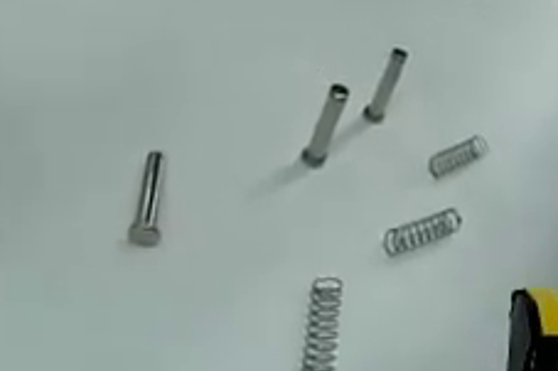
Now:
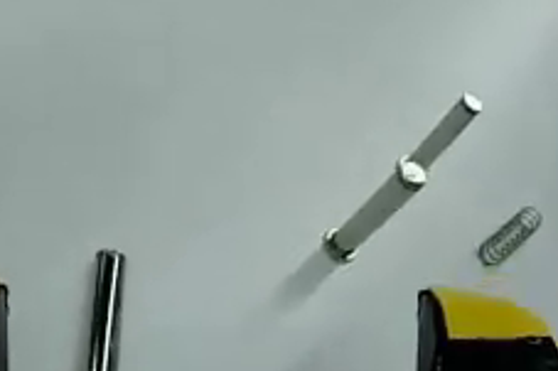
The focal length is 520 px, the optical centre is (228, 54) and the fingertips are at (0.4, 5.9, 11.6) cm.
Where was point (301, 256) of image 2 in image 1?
[286, 162]
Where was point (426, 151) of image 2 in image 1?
[380, 94]
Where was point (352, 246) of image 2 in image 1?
[322, 156]
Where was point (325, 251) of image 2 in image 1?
[302, 160]
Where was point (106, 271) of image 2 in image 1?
[155, 164]
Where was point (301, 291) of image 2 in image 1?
[285, 181]
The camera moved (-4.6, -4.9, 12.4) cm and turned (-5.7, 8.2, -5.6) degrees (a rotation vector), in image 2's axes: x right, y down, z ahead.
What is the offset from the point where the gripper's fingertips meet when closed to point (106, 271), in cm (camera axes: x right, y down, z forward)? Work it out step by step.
In image 1: (155, 164)
Lens distortion: too large to triangulate
Estimated depth ≈ 16.7 cm
Right of the camera ≈ -4.2 cm
Down from the camera ≈ 7.6 cm
From the fingertips = (right, down, depth) − fingertips = (-4.2, 7.6, 16.7) − (0.4, 5.9, 11.6) = (-4.6, 1.7, 5.1) cm
Between the fingers? no
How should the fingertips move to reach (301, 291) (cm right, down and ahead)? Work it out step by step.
In image 1: (285, 181)
Lens distortion: too large to triangulate
Estimated depth ≈ 19.4 cm
Right of the camera ≈ 3.0 cm
Down from the camera ≈ 9.6 cm
From the fingertips = (right, down, depth) − fingertips = (3.0, 9.6, 19.4) − (0.4, 5.9, 11.6) = (2.6, 3.7, 7.8) cm
Between the fingers? no
